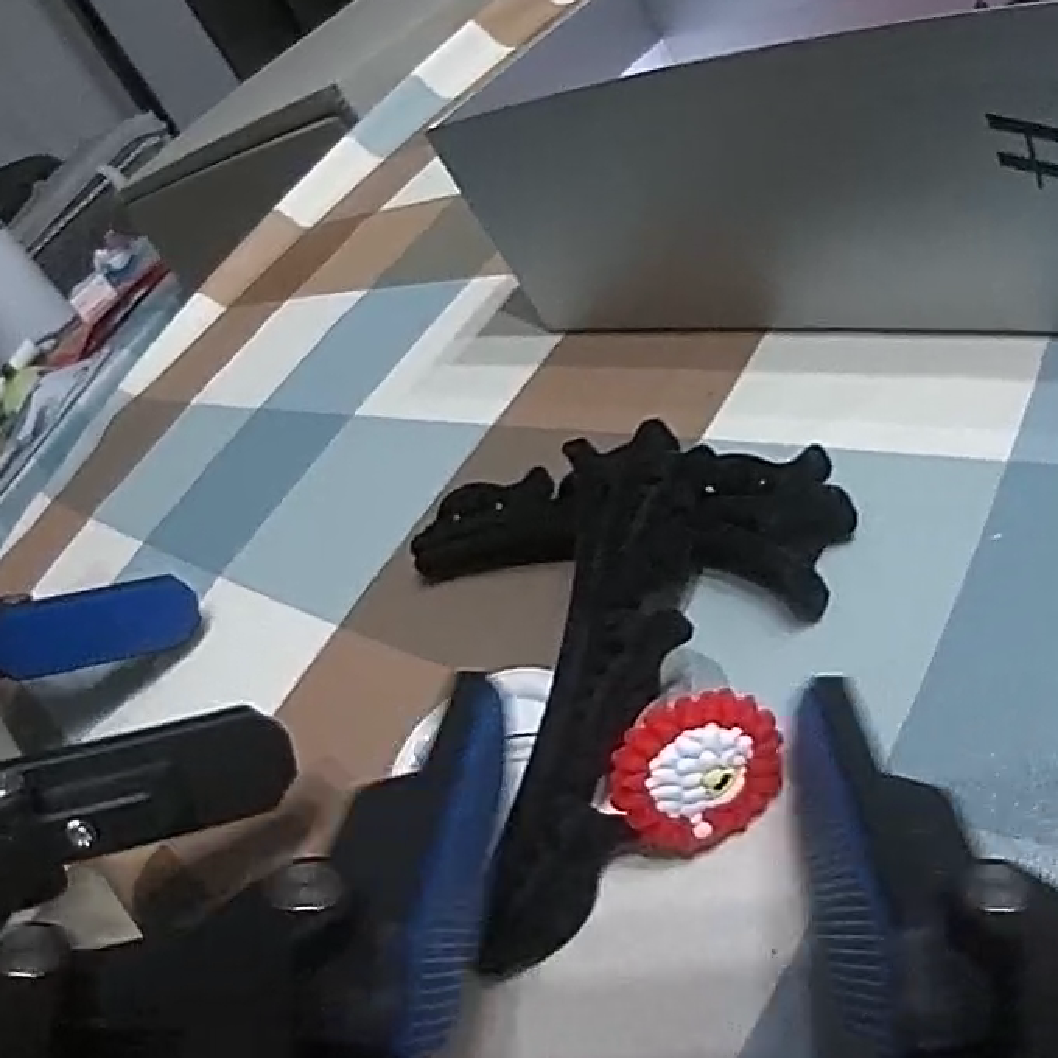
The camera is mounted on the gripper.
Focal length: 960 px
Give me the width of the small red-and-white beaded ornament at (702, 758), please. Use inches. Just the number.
1
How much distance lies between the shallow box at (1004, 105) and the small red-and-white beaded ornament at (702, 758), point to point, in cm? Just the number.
11
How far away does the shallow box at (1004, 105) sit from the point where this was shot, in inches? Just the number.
5
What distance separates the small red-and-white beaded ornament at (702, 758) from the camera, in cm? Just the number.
12
